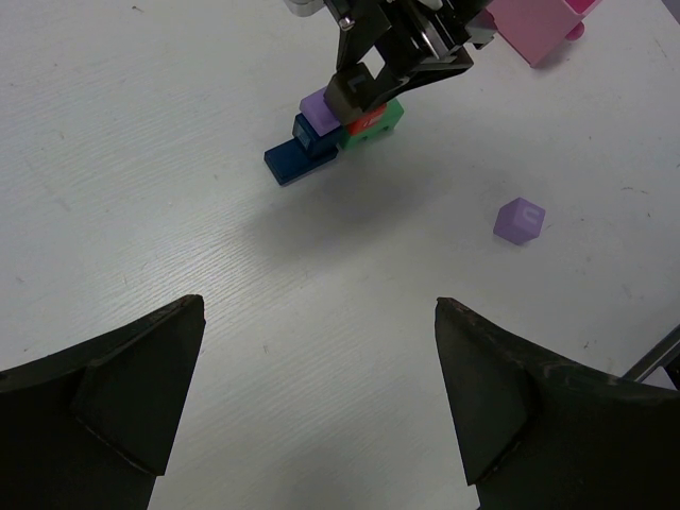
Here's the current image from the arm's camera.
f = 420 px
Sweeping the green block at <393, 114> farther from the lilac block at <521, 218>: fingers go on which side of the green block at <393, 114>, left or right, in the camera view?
Right.

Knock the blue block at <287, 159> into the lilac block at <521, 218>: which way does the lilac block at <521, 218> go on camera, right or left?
Right.

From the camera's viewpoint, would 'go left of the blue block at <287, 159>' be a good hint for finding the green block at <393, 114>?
No.

